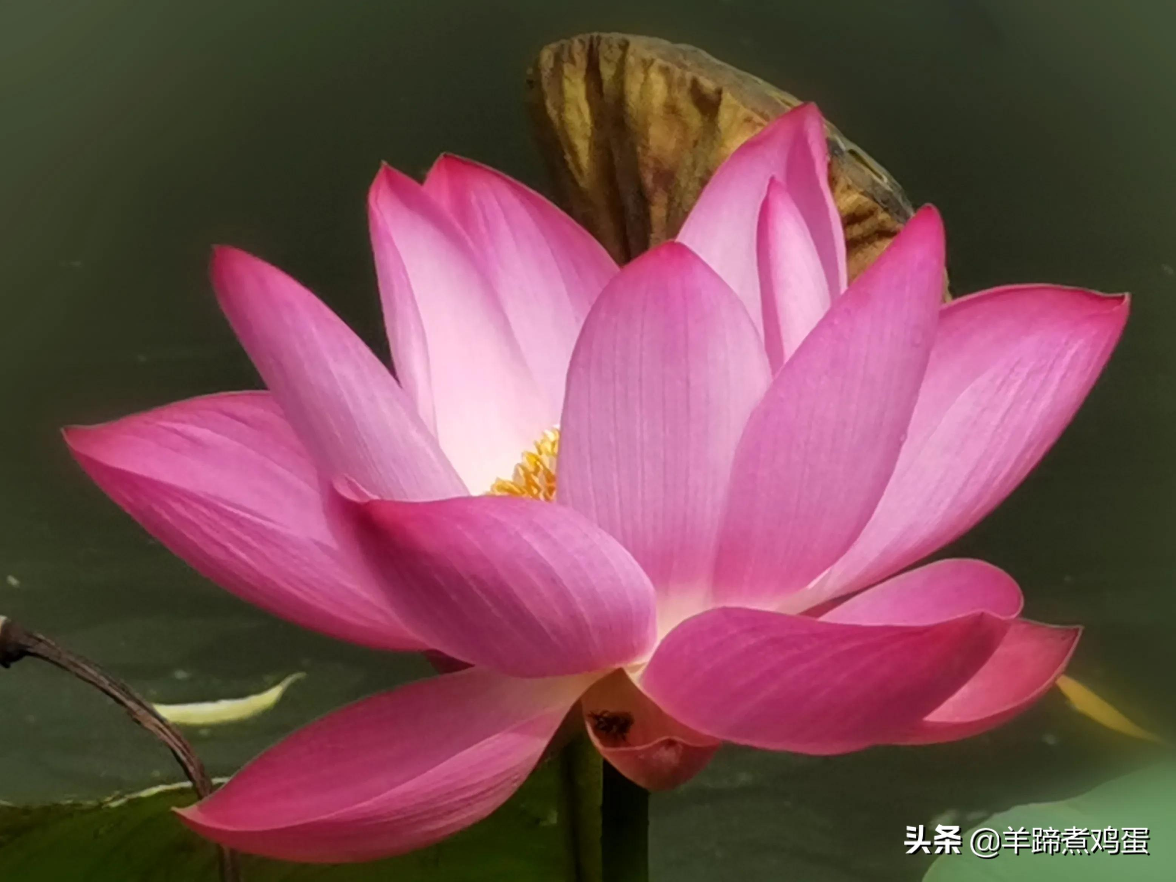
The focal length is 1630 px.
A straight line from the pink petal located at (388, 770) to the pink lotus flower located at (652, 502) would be 71 millimetres long.
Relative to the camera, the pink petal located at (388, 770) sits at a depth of 306 millimetres.
